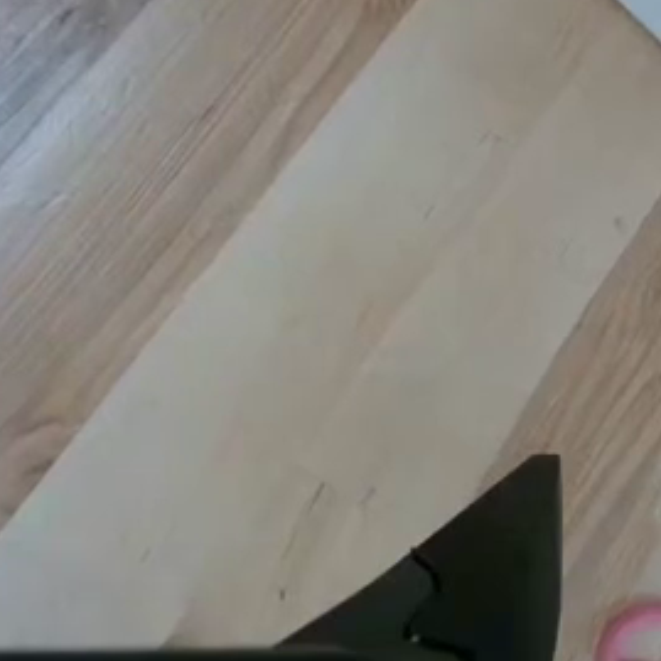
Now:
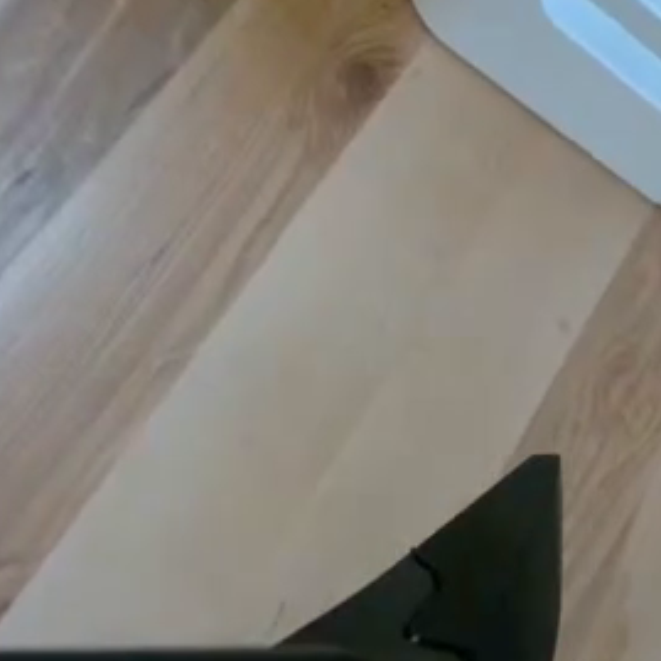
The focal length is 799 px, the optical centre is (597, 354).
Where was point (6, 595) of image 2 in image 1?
[47, 455]
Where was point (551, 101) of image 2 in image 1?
out of view
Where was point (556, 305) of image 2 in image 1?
[613, 202]
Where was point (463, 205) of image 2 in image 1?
[525, 85]
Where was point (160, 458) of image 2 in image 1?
[204, 327]
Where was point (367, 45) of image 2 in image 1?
out of view
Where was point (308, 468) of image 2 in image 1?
[353, 349]
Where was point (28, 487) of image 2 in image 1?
[69, 347]
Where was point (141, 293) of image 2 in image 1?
[188, 152]
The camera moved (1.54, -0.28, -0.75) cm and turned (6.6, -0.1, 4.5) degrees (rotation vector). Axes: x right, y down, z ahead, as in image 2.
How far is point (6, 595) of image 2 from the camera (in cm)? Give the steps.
Match in image 1: (47, 455)
Lens distortion: too large to triangulate
Depth by eye: about 18.0 cm
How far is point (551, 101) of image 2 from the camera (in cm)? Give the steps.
Match in image 1: out of view, so can't triangulate
Depth by eye: about 23.2 cm
